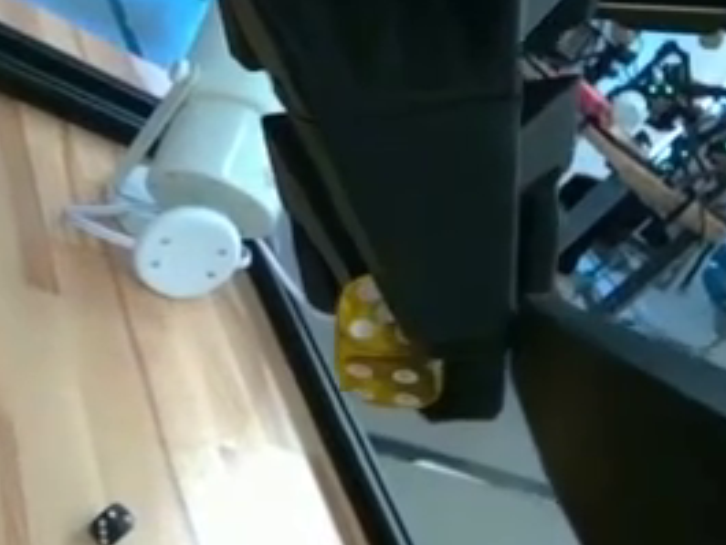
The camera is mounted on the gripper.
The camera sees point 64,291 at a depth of 49.6 cm.
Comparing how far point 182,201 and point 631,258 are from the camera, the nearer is point 182,201.
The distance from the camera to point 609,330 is 10.4 cm.
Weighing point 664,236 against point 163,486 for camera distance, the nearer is point 163,486.
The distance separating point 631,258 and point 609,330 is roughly 384.4 cm.
